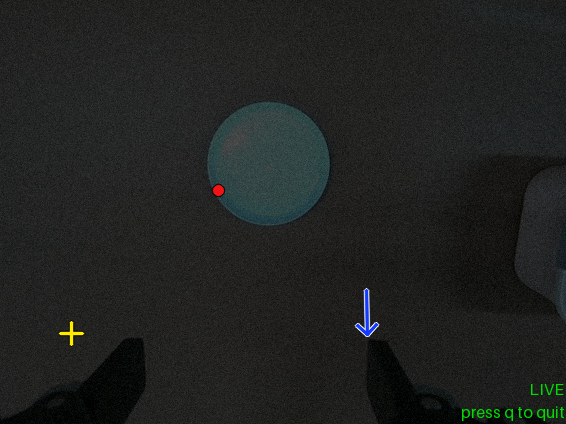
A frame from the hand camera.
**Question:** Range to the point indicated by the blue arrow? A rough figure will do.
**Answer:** 631mm

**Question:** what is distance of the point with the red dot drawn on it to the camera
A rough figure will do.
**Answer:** 585mm

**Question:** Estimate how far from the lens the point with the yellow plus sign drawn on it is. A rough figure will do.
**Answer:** 628mm

